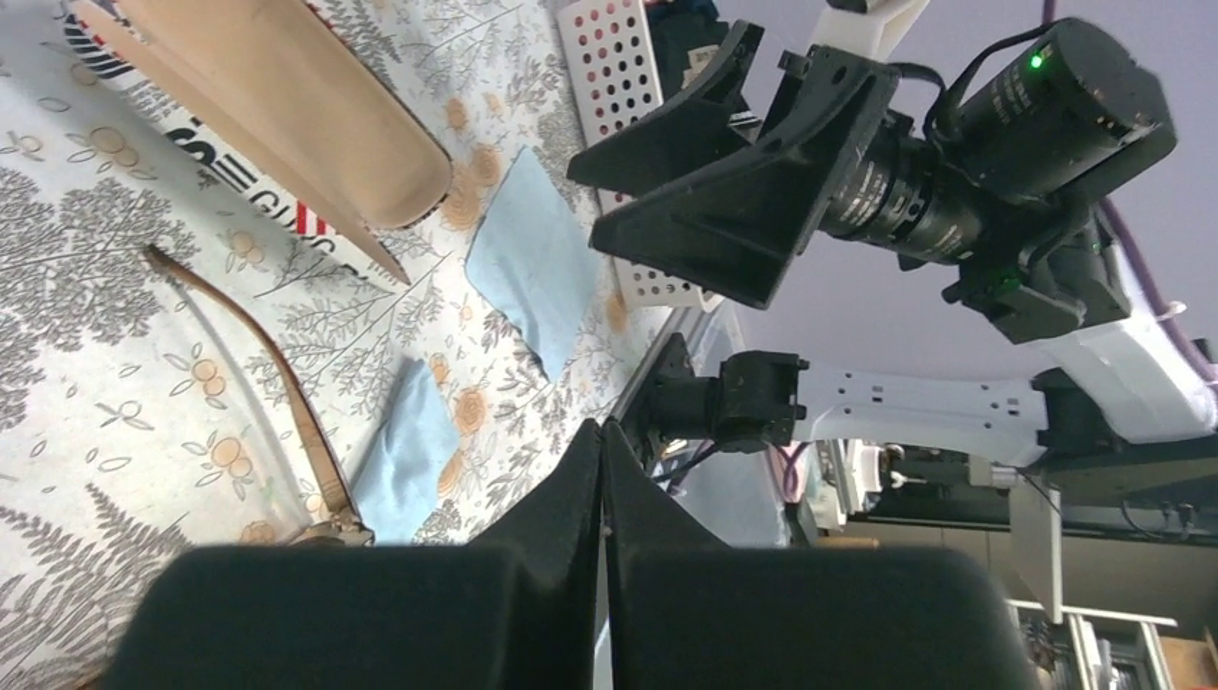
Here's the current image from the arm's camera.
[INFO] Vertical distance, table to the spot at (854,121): 25.4 cm
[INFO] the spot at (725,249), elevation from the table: 19.9 cm
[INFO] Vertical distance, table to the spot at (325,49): 3.5 cm
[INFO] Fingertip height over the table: 20.5 cm
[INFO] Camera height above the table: 28.1 cm
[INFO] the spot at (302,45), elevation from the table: 2.1 cm
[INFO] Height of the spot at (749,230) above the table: 20.9 cm
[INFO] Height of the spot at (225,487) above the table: 0.0 cm
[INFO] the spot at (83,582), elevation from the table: 0.0 cm
